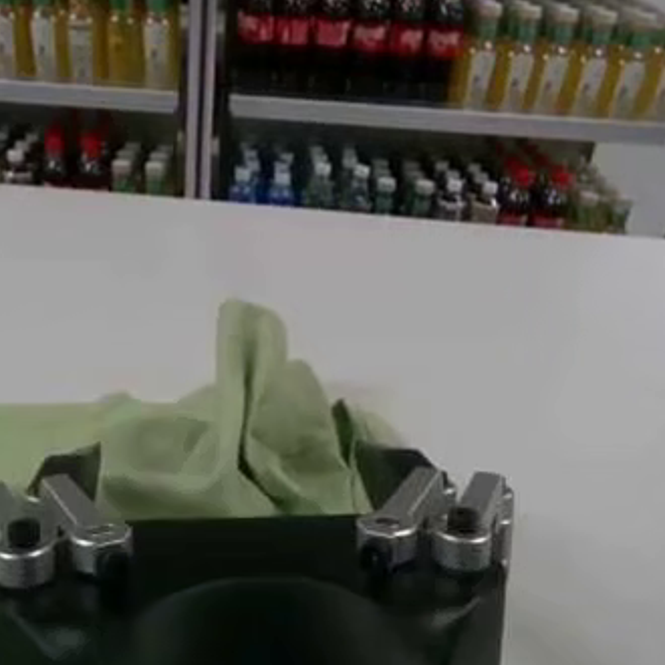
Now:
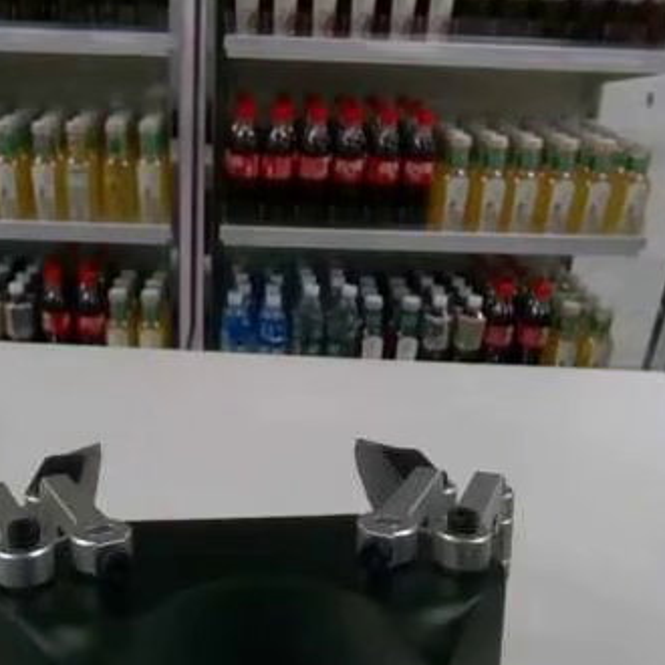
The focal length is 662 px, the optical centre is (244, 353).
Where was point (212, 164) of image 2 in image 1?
[224, 31]
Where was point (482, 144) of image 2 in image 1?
[513, 14]
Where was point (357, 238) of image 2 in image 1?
[373, 114]
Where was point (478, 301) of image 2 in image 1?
[493, 188]
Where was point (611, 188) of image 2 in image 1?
[645, 69]
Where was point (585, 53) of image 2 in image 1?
out of view
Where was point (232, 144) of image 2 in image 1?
[246, 3]
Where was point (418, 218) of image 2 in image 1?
[438, 94]
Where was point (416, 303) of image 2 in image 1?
[429, 187]
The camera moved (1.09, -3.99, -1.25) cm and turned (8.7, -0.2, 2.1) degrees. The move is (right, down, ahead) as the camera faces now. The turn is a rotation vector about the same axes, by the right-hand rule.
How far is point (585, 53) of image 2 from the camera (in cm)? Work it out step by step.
In image 1: out of view, so can't triangulate
Depth ≈ 121.6 cm
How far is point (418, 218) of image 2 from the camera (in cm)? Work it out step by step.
In image 1: (438, 94)
Lens distortion: small
With the camera's turn undone = (438, 94) rotated by (-8.7, 0.2, -2.1) degrees = (424, 197)
Shift in y = 197 − 218 = -21 px
Pixels from centre = 197 − 353 = -156 px
Depth = (focal length × move down − pixels from centre × move ahead) ÷ shift = (662 × (-3.99) − (-156) × (-1.25)) ÷ (-21) = (-2641.38 − 195) ÷ (-21) = -2836.38 ÷ (-21) = 135.1 cm
